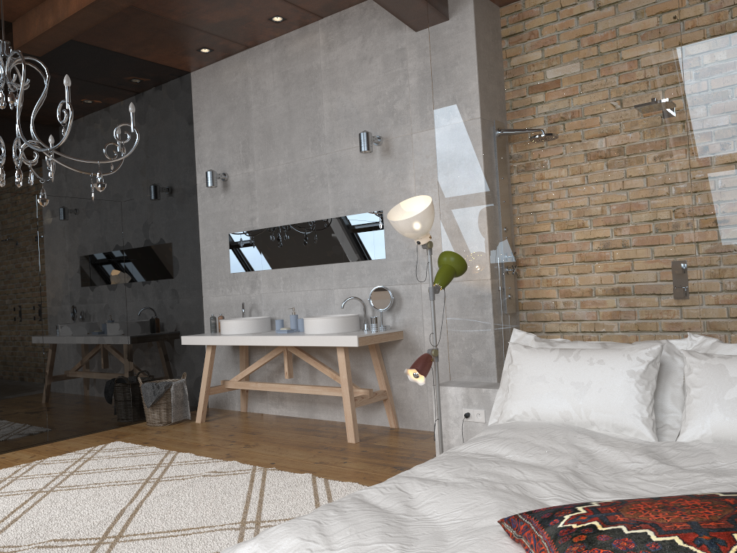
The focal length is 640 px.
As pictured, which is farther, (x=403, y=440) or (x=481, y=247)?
(x=403, y=440)

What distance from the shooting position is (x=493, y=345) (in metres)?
3.73

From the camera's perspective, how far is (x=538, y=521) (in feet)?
5.07

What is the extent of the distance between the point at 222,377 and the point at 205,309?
27.7 inches

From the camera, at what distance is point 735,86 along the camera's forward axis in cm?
295

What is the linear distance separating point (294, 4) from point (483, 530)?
14.6 feet

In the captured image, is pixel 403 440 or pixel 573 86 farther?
pixel 403 440

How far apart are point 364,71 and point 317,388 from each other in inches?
100

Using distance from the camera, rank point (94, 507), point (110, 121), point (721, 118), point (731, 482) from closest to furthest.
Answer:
point (731, 482)
point (721, 118)
point (94, 507)
point (110, 121)

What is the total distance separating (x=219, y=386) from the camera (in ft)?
18.7

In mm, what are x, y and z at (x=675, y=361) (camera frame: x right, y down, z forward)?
(1391, 383, 2892)

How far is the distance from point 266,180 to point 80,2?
201 centimetres

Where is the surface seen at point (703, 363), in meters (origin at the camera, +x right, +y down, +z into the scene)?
(1.37, 0.35, 2.61)

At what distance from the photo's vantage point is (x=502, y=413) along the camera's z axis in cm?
303

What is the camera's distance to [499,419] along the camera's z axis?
9.97ft

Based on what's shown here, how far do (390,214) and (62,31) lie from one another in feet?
10.2

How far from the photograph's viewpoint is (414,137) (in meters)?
4.79

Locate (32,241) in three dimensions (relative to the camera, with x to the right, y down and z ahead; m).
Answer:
(-2.68, -0.28, 5.10)

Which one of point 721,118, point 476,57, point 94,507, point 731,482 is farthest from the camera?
point 476,57

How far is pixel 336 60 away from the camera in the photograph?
5.25 metres

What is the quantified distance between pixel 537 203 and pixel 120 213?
3.84 m

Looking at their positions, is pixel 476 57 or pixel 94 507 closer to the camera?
pixel 94 507

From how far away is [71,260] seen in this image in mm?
5340
